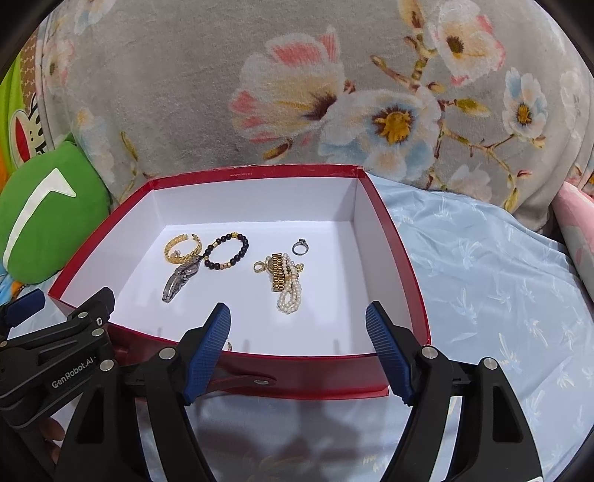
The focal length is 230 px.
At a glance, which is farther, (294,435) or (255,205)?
(255,205)

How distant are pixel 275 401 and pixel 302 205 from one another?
0.256 metres

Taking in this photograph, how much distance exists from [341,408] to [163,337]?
0.185 m

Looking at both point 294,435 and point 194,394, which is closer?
point 194,394

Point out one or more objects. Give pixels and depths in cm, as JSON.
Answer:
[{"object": "red box", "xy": [405, 281], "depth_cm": 14.5}]

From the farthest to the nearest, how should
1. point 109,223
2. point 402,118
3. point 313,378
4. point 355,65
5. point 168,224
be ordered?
point 168,224, point 402,118, point 355,65, point 109,223, point 313,378

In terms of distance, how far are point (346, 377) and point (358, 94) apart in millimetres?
354

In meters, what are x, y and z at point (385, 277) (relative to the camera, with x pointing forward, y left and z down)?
(0.189, -0.075, 0.025)

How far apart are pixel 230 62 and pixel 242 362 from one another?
0.363 meters

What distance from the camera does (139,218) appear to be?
28.6 cm

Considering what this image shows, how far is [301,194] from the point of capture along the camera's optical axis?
1.045 ft

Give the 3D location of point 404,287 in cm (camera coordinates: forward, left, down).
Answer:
(14.6, -7.3, 2.7)

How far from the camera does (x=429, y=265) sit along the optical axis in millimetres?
276

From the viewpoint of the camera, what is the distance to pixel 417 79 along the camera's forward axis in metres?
0.242

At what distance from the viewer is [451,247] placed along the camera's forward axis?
0.287m

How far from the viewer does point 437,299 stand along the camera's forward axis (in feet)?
0.765

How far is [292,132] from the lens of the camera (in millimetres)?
332

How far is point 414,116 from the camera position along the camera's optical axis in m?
0.291
